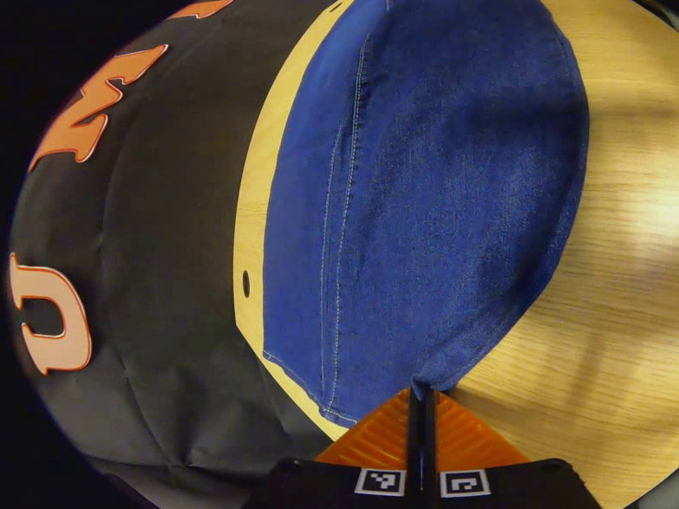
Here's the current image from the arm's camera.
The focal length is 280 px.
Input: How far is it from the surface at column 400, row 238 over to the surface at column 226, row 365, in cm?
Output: 38.1 centimetres.
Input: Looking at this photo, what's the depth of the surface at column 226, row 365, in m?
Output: 0.377 metres.
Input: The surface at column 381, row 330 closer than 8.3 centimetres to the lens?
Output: No.
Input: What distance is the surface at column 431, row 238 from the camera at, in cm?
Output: 11.4 centimetres.
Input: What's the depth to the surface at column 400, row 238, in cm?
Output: 12.7 centimetres.
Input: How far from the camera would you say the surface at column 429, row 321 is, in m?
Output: 0.113 metres.
